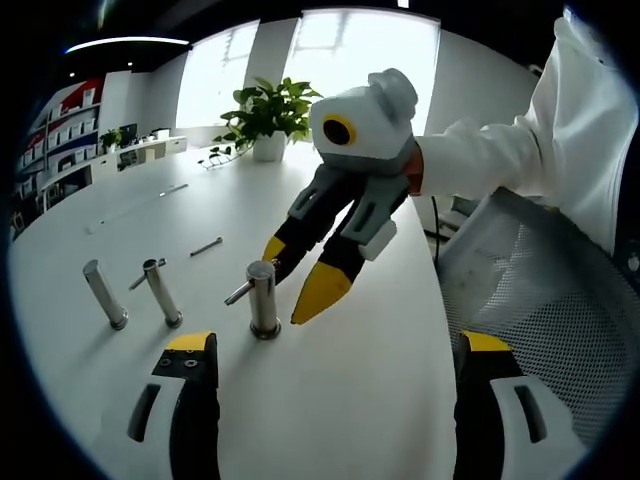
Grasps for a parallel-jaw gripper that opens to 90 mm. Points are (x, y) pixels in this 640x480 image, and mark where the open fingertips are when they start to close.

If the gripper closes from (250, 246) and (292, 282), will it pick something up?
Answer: No

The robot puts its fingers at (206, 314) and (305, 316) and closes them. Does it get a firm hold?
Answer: No

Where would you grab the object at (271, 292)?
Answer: [[208, 303], [302, 304]]

